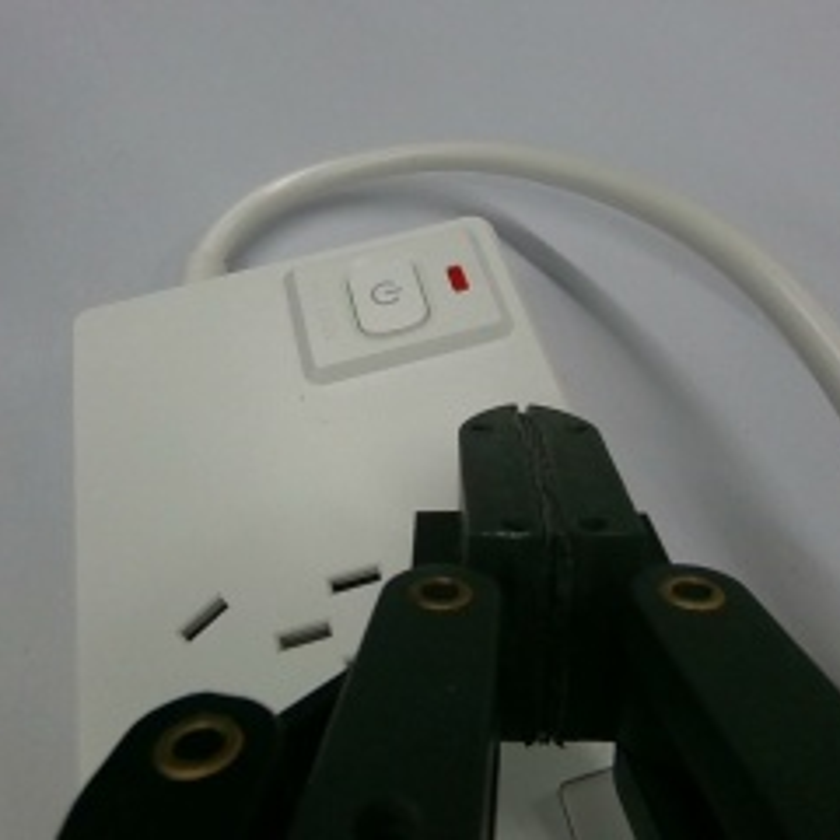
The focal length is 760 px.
### Say the depth of the power switch near column 390, row 299. I need it in mm. No need to be exact. Leave out the unit.
140

### What does the power switch near column 390, row 299 measure across? I need it in mm. No need to be exact. Leave out the unit.
12

